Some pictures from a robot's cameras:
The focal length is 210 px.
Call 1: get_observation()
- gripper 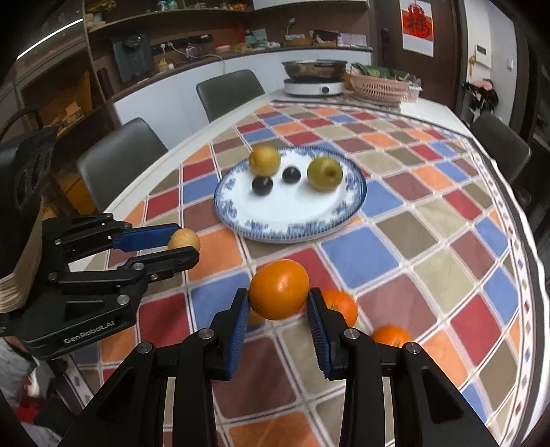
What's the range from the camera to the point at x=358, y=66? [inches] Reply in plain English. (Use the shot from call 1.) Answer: The depth of the point at x=358, y=66 is 23.3in.
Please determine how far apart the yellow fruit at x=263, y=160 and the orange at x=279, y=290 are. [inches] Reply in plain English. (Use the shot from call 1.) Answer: A string stretched from the yellow fruit at x=263, y=160 to the orange at x=279, y=290 would measure 9.5in.
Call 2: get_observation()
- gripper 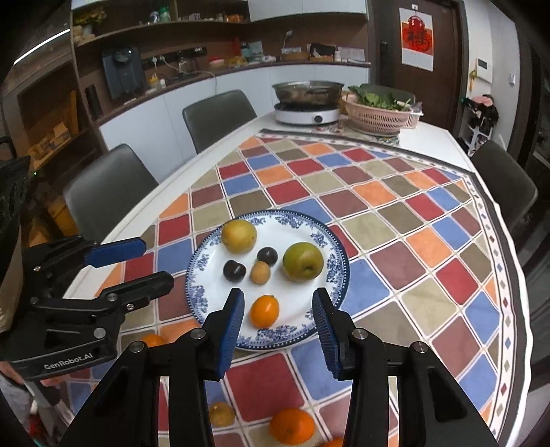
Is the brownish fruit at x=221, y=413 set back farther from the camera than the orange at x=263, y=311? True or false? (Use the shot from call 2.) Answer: false
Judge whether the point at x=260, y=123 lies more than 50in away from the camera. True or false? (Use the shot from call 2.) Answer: false
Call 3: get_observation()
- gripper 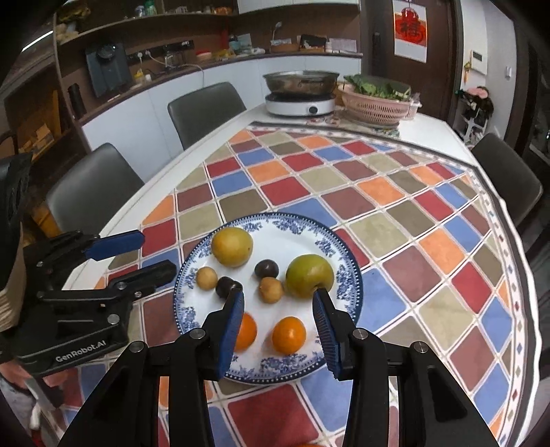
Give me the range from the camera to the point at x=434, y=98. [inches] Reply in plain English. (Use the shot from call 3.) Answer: Along the camera's viewing axis, the point at x=434, y=98 is 52.6in out.
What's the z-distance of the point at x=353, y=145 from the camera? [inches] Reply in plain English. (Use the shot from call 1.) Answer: The point at x=353, y=145 sits 14.9in from the camera.
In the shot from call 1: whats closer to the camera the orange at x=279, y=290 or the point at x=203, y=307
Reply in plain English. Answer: Looking at the orange at x=279, y=290 and the point at x=203, y=307, what sits nearer the lens is the orange at x=279, y=290.
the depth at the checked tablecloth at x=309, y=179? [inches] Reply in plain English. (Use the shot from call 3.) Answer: The image puts the checked tablecloth at x=309, y=179 at a depth of 14.6in.
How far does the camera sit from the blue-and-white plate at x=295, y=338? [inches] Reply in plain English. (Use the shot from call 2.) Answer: The distance between the lens and the blue-and-white plate at x=295, y=338 is 8.0in.
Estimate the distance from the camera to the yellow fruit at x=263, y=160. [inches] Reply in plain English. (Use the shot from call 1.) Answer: The camera is separated from the yellow fruit at x=263, y=160 by 11.9in.
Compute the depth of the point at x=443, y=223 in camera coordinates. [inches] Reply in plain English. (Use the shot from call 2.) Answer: The distance from the camera to the point at x=443, y=223 is 12.0in.
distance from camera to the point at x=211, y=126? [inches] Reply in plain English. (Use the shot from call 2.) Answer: Measured from the camera, the point at x=211, y=126 is 30.6in away.
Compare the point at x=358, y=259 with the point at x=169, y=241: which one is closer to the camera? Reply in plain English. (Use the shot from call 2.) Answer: For the point at x=358, y=259 versus the point at x=169, y=241, closer to the camera is the point at x=358, y=259.
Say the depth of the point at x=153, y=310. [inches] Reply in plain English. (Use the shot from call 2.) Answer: Looking through the camera, the point at x=153, y=310 is about 10.0in away.
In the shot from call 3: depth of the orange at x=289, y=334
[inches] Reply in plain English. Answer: The distance between the lens and the orange at x=289, y=334 is 6.9in.
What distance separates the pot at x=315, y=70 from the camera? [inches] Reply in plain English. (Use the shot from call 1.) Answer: The camera's distance to the pot at x=315, y=70 comes out to 22.4in.
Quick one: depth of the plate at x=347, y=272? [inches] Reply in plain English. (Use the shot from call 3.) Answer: The camera's distance to the plate at x=347, y=272 comes out to 9.0in.
